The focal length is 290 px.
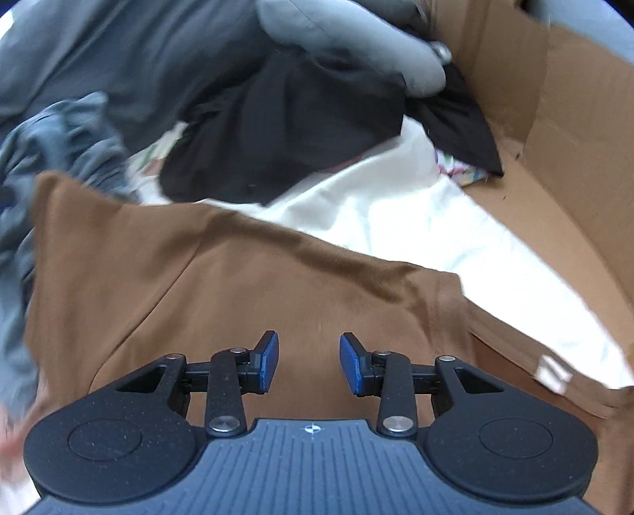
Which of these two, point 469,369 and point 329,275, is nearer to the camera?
point 469,369

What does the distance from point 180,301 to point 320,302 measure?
106 millimetres

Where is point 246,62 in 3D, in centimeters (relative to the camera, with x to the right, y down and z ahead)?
(-7.9, -24.4, 28.4)

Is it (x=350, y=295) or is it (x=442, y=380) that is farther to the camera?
(x=350, y=295)

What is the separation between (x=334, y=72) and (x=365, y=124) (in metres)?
0.053

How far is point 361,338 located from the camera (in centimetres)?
18.4

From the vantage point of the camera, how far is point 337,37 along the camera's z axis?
0.720 feet

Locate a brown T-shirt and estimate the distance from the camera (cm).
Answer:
(222,277), 21.2 cm

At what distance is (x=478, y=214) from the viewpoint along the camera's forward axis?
23.9 centimetres

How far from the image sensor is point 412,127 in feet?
0.785

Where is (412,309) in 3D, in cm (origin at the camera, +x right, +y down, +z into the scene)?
(6.8, 3.0, 19.1)

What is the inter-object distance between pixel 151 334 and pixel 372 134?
0.761 ft

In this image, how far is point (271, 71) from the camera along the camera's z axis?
0.799 ft

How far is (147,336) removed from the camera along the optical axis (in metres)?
0.187

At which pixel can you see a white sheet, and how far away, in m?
(396,214), 0.237 m

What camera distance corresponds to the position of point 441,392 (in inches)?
2.90

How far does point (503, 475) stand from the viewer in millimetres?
34

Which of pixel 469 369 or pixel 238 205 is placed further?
pixel 238 205

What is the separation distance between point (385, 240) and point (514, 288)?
0.377 feet
